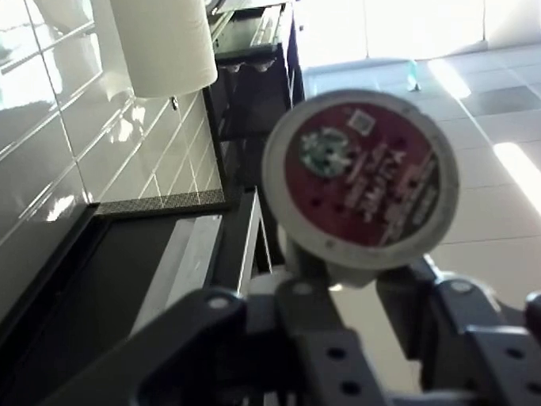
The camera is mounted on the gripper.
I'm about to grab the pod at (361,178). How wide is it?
The estimated width of the pod at (361,178) is 4.5 centimetres.
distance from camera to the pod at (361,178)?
The camera is separated from the pod at (361,178) by 13.6 centimetres.
